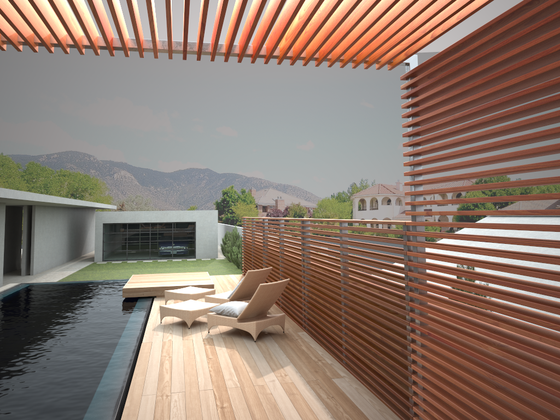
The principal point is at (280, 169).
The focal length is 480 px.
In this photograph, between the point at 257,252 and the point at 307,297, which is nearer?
the point at 307,297

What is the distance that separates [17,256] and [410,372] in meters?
23.4

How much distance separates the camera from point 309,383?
5208mm

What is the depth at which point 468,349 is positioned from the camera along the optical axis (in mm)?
3290

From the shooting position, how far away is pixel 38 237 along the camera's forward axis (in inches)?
839

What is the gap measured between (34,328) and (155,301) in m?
2.72

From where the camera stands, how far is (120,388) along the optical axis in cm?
516

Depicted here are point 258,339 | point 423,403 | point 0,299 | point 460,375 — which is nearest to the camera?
point 460,375

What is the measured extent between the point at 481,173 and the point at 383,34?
4.05 ft

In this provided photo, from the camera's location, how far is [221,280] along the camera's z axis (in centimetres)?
1347

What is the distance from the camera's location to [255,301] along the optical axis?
706 cm

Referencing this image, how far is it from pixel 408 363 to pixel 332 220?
2.31m

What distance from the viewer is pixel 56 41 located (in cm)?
362

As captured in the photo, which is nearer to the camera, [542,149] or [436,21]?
[542,149]

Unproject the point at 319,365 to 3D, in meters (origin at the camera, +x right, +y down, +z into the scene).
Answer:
(0.47, 2.36, 5.82)

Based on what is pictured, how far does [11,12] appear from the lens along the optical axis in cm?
310

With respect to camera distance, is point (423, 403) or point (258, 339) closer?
point (423, 403)

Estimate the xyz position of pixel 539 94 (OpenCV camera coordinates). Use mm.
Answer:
(1484, -426, 2764)

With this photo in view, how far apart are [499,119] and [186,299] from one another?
7.73 meters

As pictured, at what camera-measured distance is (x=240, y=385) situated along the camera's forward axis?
5172 mm

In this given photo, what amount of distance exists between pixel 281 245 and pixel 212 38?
602 centimetres

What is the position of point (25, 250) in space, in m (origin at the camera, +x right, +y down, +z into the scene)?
(-10.87, 3.48, 20.68)

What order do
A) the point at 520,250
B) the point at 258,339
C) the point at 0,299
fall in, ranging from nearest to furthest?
1. the point at 258,339
2. the point at 0,299
3. the point at 520,250
